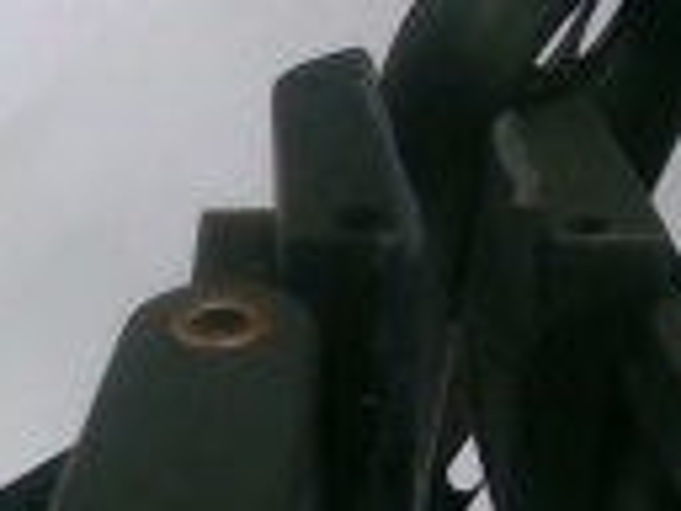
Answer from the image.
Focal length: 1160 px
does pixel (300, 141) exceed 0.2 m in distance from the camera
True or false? false
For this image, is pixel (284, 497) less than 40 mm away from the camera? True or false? false
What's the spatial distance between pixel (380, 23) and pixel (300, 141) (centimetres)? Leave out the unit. 35.1
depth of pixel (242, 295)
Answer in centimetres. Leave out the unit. 8.5
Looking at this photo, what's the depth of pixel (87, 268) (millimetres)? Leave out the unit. 350
